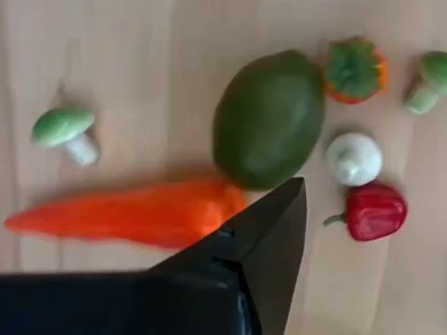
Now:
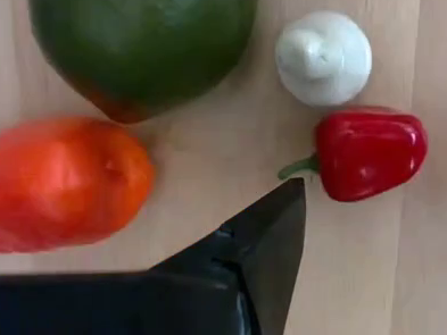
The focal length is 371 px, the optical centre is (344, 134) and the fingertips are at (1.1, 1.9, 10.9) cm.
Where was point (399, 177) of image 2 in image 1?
[390, 230]
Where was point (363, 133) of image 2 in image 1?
[372, 206]
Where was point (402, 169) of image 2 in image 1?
[392, 226]
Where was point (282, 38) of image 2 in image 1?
[333, 145]
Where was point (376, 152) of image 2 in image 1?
[378, 216]
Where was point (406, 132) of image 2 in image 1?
[396, 206]
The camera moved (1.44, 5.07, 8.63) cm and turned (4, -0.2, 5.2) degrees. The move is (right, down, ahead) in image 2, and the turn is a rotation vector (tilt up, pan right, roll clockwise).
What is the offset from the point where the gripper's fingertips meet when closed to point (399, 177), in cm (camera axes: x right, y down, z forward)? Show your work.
In image 1: (390, 230)
Lens distortion: small
Without the rotation = (390, 230) rotated by (-4, 0.2, -5.2) degrees = (402, 253)
Parallax in y = 253 − 177 = 76 px
Pixels from centre = 253 − 134 = 119 px
Depth = (focal length × move down − pixels from centre × move ahead) ÷ parallax = (371 × 5.07 − 119 × 8.63) ÷ 76 = (1880.97 − 1026.97) ÷ 76 = 854 ÷ 76 = 11.2 cm
Right of the camera = (x − centre x) × depth ÷ focal length = (399 − 344) × 11.2 ÷ 371 = 1.7 cm
Down from the camera = (y − centre y) × depth ÷ focal length = (177 − 134) × 11.2 ÷ 371 = 1.3 cm
From the fingertips = (right, down, depth) − fingertips = (1.7, 1.3, 11.2) − (1.1, 1.9, 10.9) = (0.6, -0.6, 0.3) cm
Between the fingers? yes
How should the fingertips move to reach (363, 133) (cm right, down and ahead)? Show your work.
In image 1: (372, 206)
Lens distortion: small
Without the rotation = (372, 206) rotated by (-4, 0.2, -5.2) degrees = (381, 230)
Parallax in y = 230 − 133 = 97 px
Pixels from centre = 230 − 134 = 96 px
Depth = (focal length × move down − pixels from centre × move ahead) ÷ parallax = (371 × 5.07 − 96 × 8.63) ÷ 97 = (1880.97 − 828.48) ÷ 97 = 1052.49 ÷ 97 = 10.9 cm
Right of the camera = (x − centre x) × depth ÷ focal length = (363 − 344) × 10.9 ÷ 371 = 0.6 cm
Down from the camera = (y − centre y) × depth ÷ focal length = (133 − 134) × 10.9 ÷ 371 = 0.0 cm
From the fingertips = (right, down, depth) − fingertips = (0.6, 0.0, 10.9) − (1.1, 1.9, 10.9) = (-0.5, -1.9, 0.0) cm
Between the fingers? maybe
